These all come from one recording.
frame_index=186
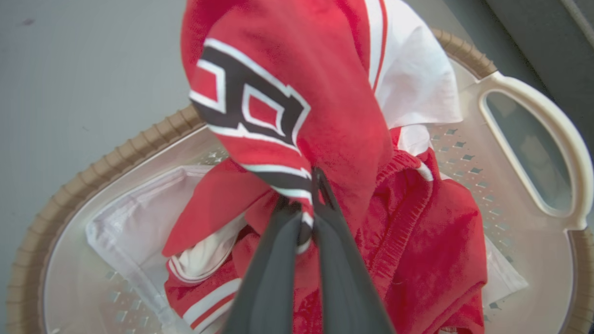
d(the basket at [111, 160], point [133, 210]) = 3.9 centimetres
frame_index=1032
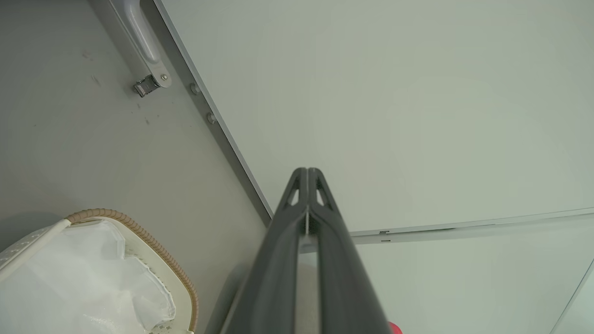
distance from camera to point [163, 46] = 64.5 centimetres
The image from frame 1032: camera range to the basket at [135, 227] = 35.4 centimetres
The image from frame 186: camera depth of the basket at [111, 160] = 11.6 centimetres
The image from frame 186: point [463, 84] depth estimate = 15.6 centimetres
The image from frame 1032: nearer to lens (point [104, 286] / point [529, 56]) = Point [104, 286]
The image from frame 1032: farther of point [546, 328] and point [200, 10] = Point [546, 328]
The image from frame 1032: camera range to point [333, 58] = 56.9 centimetres
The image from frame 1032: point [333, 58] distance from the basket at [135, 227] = 53.4 centimetres
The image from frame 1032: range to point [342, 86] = 60.1 centimetres
